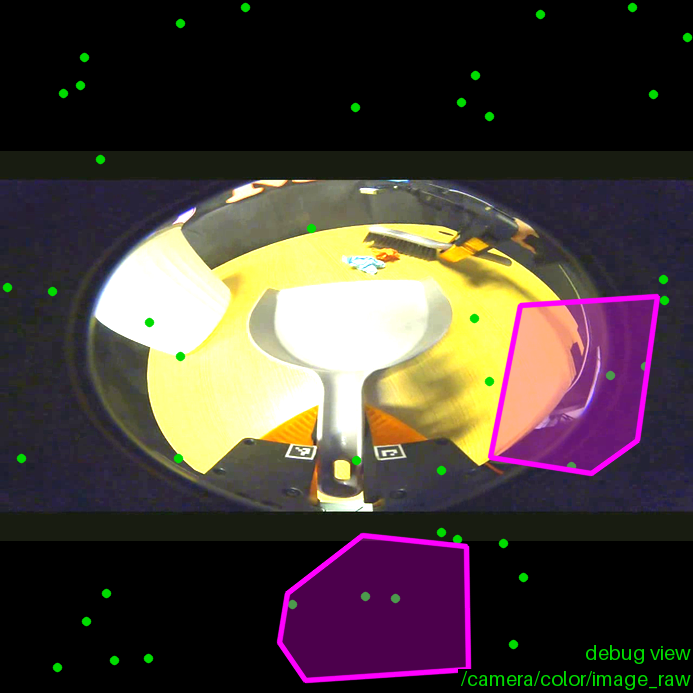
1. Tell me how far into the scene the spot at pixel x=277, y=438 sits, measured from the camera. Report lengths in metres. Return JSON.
{"estimate_m": 0.09}
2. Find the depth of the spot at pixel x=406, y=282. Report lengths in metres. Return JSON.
{"estimate_m": 0.22}
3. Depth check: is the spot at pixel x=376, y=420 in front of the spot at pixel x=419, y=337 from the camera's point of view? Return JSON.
{"estimate": true}
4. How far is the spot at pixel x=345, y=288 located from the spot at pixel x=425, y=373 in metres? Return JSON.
{"estimate_m": 0.16}
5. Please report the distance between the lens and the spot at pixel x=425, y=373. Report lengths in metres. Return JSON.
{"estimate_m": 0.17}
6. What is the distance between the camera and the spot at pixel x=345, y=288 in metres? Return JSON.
{"estimate_m": 0.23}
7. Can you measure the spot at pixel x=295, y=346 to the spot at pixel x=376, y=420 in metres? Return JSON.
{"estimate_m": 0.13}
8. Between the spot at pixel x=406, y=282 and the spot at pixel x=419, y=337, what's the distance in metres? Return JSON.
{"estimate_m": 0.10}
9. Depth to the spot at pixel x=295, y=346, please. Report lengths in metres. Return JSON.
{"estimate_m": 0.20}
